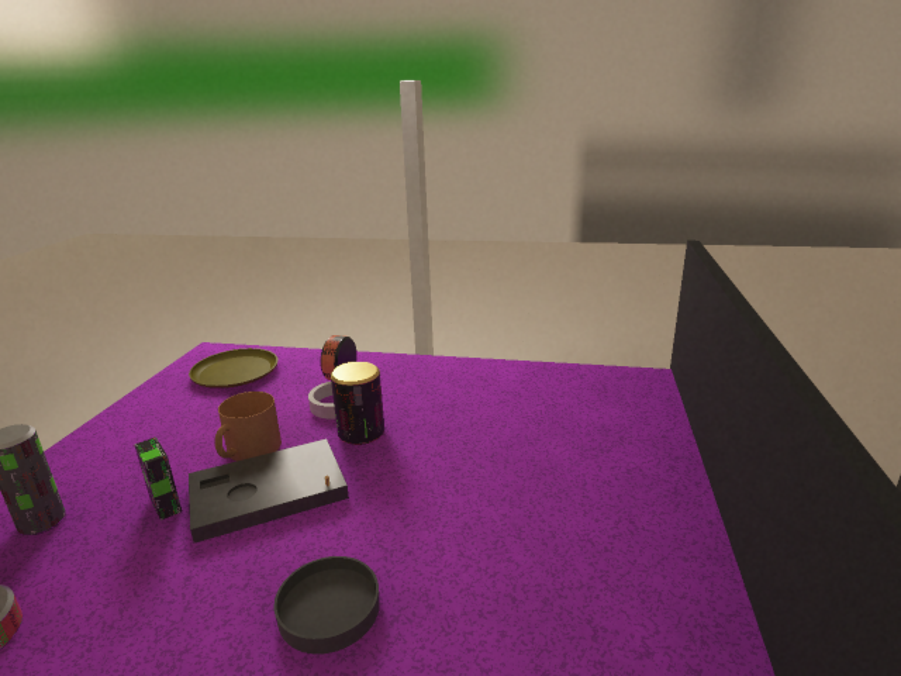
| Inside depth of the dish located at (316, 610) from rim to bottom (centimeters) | 1.6 |
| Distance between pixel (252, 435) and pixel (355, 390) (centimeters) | 16.2 |
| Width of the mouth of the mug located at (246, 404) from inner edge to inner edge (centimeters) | 7.8 |
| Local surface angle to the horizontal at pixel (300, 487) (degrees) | 0 |
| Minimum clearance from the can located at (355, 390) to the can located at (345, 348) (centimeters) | 12.3 |
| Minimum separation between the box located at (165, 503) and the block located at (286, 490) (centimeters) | 1.2 |
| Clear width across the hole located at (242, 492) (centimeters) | 3.7 |
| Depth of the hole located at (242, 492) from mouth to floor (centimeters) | 0.5 |
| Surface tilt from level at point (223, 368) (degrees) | 1 |
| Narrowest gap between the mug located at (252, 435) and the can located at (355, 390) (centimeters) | 8.7 |
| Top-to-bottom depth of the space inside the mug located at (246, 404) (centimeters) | 6.6 |
